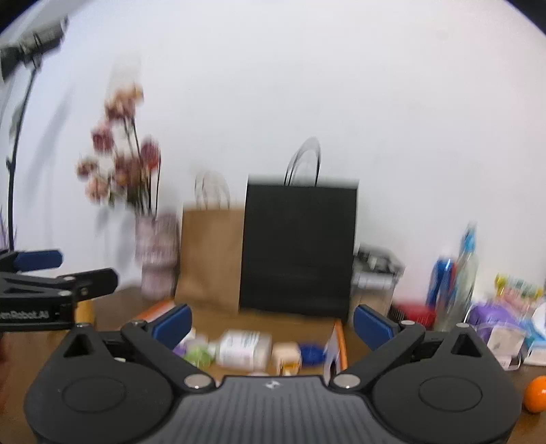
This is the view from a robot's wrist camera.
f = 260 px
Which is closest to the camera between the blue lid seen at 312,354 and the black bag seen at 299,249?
the blue lid

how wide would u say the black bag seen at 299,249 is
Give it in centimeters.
25.1 centimetres

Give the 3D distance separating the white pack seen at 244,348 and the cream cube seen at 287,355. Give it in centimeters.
6.9 centimetres

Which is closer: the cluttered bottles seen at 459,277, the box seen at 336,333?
the box

